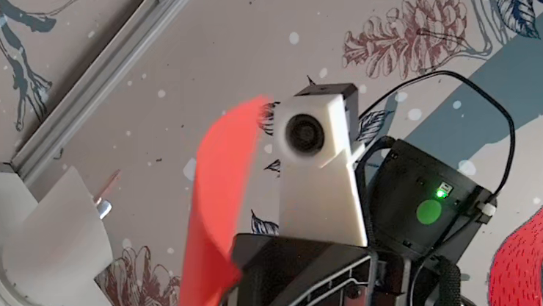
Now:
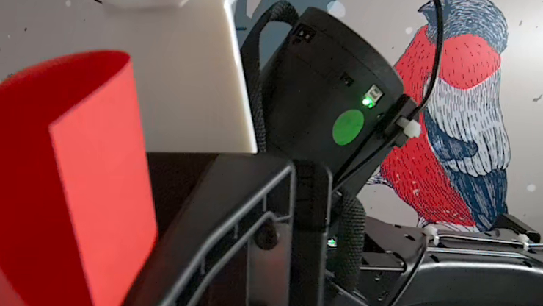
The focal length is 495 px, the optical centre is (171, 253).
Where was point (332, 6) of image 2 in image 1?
[463, 163]
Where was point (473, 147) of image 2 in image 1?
out of view
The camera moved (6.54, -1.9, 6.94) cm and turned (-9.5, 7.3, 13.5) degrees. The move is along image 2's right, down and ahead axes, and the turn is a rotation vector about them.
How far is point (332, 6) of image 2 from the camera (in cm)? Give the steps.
Same point in image 1: (463, 163)
Lens distortion: small, but non-square pixels can throw off triangulation
Depth ≈ 66.2 cm
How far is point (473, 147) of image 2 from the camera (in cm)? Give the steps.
Same point in image 1: out of view, so can't triangulate
Depth ≈ 68.3 cm
